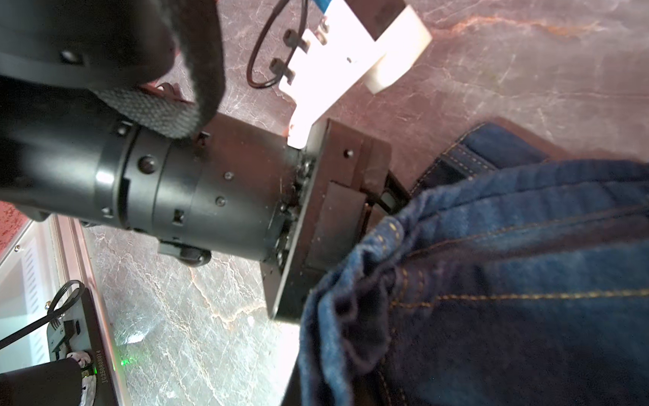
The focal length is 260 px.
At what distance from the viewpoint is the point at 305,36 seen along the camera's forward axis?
11.8 cm

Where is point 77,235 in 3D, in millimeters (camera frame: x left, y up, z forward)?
(345, -42, 350)

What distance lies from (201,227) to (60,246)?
42.8 cm

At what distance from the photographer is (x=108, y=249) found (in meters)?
0.316

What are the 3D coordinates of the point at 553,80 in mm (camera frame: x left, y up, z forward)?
(-151, 75, 168)

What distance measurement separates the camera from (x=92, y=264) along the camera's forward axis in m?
0.322

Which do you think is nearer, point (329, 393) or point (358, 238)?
point (329, 393)

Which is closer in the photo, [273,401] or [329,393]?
[329,393]

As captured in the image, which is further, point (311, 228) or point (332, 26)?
point (332, 26)

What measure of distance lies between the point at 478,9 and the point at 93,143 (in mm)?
259

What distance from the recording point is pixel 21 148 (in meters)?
0.074

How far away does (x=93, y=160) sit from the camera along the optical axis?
0.079 meters

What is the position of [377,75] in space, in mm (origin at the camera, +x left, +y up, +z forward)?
(-26, 58, 123)

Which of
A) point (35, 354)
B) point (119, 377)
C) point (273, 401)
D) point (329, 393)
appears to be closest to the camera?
point (329, 393)

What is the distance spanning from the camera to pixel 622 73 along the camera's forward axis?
0.155 m

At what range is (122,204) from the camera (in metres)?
0.085

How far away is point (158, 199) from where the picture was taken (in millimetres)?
87

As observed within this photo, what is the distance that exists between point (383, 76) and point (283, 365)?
19.8 cm

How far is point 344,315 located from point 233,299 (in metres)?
0.179

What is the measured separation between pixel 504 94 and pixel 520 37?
0.042 metres

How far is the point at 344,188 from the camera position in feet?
0.284

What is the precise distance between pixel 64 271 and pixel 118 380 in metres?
0.182

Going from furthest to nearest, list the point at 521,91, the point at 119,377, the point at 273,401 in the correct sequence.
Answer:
the point at 119,377
the point at 273,401
the point at 521,91
